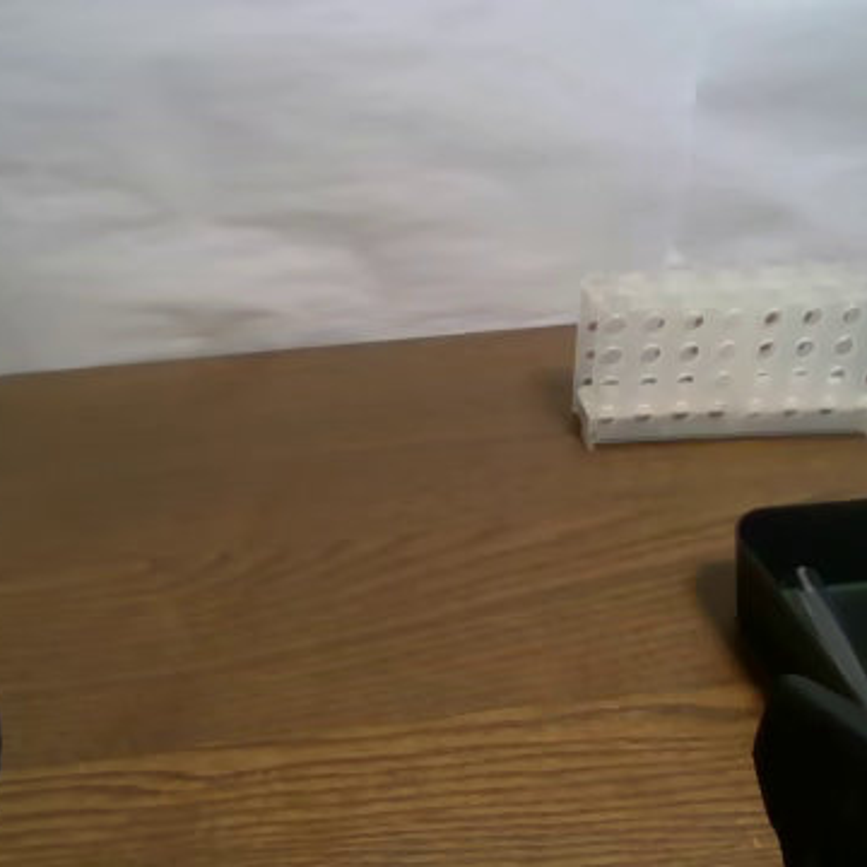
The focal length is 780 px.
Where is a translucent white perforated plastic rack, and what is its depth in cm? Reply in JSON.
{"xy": [721, 352], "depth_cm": 46.1}
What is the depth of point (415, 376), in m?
0.580
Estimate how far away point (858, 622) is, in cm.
33.7
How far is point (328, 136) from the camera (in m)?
0.562
